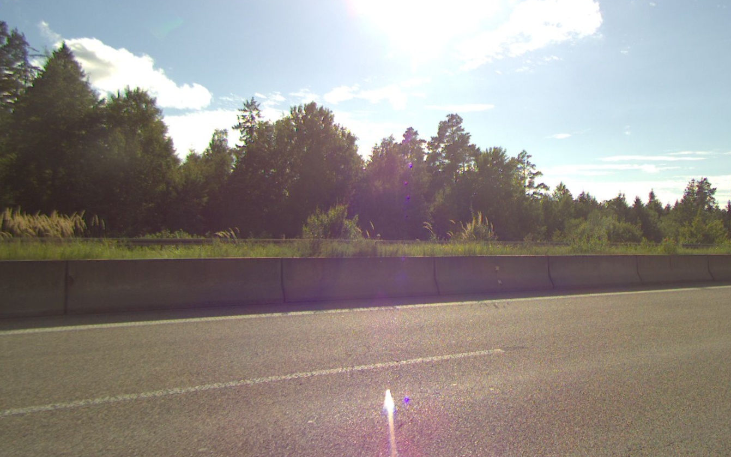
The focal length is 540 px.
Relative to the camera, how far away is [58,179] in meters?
54.0

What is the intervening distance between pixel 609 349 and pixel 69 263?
322 inches

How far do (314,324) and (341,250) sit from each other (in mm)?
3472

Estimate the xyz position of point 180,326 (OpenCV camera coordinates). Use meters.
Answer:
(-2.54, 1.31, 7.64)

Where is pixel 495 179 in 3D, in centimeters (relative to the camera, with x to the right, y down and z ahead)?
(1830, -660, 7378)

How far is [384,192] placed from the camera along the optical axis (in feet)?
194

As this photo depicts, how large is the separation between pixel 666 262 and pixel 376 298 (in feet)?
34.2

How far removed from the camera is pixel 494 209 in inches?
2763

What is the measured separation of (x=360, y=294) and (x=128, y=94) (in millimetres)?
54519

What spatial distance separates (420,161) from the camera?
209 ft

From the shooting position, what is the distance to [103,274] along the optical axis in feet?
30.1

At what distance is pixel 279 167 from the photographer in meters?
64.4

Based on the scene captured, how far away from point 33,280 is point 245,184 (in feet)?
164

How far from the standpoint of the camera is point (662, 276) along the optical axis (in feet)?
50.8

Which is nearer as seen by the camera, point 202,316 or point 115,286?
point 202,316

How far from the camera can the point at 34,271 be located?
8770 mm

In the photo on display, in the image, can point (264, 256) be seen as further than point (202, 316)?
Yes

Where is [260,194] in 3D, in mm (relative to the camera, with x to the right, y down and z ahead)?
(-11196, -3536, 58848)

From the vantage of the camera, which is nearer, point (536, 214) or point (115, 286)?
point (115, 286)

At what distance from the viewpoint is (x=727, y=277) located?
16.2 m

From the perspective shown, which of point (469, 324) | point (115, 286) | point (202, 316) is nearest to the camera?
point (469, 324)

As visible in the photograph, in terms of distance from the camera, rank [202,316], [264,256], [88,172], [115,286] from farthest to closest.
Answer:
[88,172], [264,256], [115,286], [202,316]

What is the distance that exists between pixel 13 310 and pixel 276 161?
56.1 m
